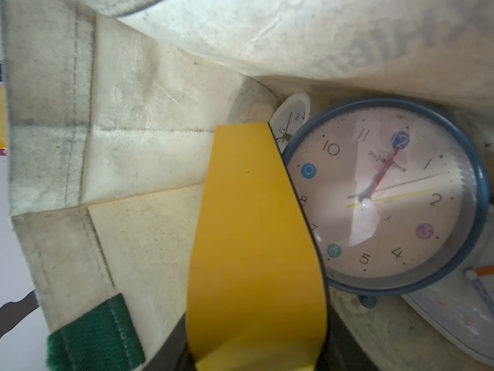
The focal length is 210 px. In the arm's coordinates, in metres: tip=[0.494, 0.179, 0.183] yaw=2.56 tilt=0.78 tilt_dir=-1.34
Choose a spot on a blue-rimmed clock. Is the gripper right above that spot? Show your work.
Blue-rimmed clock: at (384, 195)
Where the gripper would land: (319, 254)
Offset right in the picture ≈ 0.043 m
Offset up in the picture ≈ 0.042 m
Picture right, in the arm's axes = (cos(yaw), sin(yaw)) = (cos(2.56), sin(2.56)) = (-0.836, 0.549)
Picture up, in the arm's axes = (-sin(yaw), cos(yaw)) = (-0.549, -0.836)
Move = offset right × picture right + offset up × picture up = 0.043 × (-0.836, 0.549) + 0.042 × (-0.549, -0.836) = (-0.059, -0.012) m
New position = tip + move = (0.494, 0.179) + (-0.059, -0.012) = (0.435, 0.167) m
Length of the move = √((-0.059)² + (-0.012)²) = 0.060 m
Lined up (within 0.02 m)? 0.060 ≥ 0.02, so no
